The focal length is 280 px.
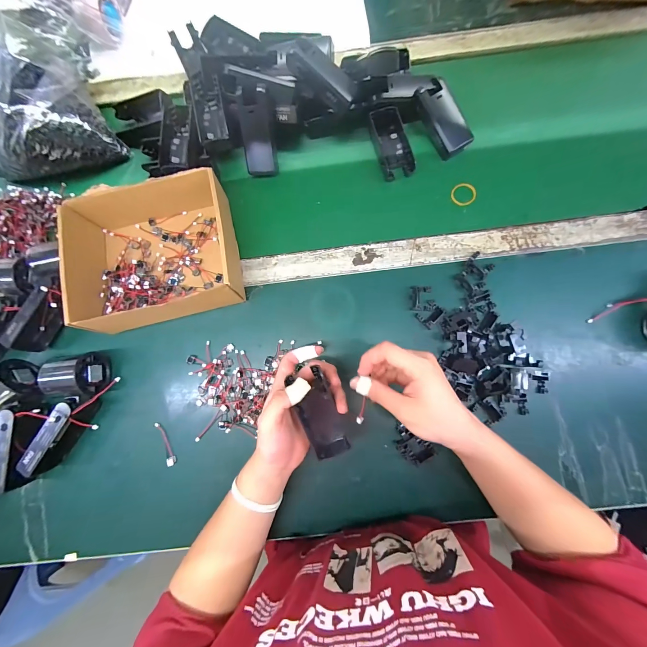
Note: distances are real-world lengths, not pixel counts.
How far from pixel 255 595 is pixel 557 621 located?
0.258 metres

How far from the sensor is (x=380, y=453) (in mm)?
390

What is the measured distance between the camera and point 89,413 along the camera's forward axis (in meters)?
0.399

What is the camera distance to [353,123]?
454 millimetres

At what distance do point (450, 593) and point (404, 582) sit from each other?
0.038 m

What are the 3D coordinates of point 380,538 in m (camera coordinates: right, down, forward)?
(0.065, 0.246, 0.325)

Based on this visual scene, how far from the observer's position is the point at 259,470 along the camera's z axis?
0.309m

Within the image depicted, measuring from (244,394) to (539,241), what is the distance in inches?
18.73

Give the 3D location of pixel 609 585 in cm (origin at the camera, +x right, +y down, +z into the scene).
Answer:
(25.0, 22.9, 24.9)

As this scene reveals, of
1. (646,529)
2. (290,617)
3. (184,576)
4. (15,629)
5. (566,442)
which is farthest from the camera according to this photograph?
(15,629)

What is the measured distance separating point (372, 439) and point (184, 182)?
1.448 feet

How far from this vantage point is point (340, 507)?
1.249ft

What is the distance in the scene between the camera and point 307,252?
1.395ft

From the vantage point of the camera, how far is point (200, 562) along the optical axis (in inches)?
12.63

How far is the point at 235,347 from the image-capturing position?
413 millimetres

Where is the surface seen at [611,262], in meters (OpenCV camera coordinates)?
(0.411, -0.087, 0.407)

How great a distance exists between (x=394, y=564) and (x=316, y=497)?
0.132m

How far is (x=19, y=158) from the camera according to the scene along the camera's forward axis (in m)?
0.416

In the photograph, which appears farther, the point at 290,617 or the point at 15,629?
the point at 15,629

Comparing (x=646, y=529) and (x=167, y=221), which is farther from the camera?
(x=646, y=529)

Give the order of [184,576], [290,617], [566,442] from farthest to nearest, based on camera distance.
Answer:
1. [566,442]
2. [184,576]
3. [290,617]

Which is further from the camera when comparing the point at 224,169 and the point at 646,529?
the point at 646,529

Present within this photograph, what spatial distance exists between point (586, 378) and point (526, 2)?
23.97 inches
